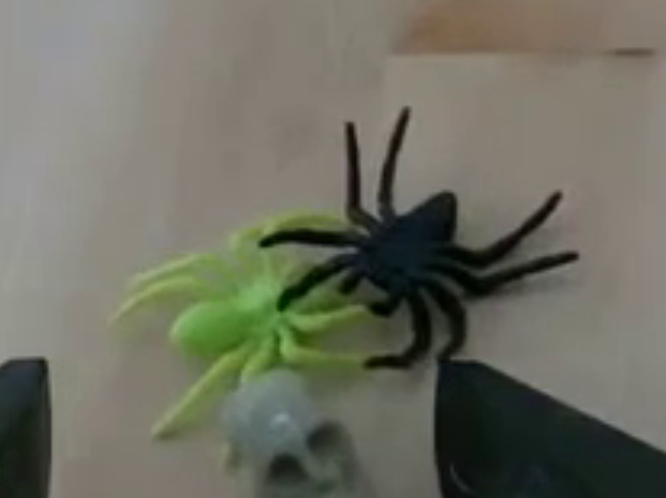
* **lens-to-black spider near [416, 249] distance (centimeters):** 12.5
* **the yellow-green spider near [223, 319] distance to camera (centimeters):** 12.3
* **d_depth(the spot at pixel [600, 136], the spot at pixel [503, 489]) (centimeters):** 3.9
* **the spot at pixel [168, 178] depth (centimeters):** 14.2
* **true distance the yellow-green spider near [223, 319] to the black spider near [416, 249] (centimeters):** 2.4
* **nearest pick (the spot at pixel [410, 355], the spot at pixel [645, 27]):** spot at pixel [410, 355]
* **depth of the spot at pixel [625, 303] (centimeters):** 11.9
* **viewer distance to the spot at pixel [429, 277] (centimeters):** 12.3
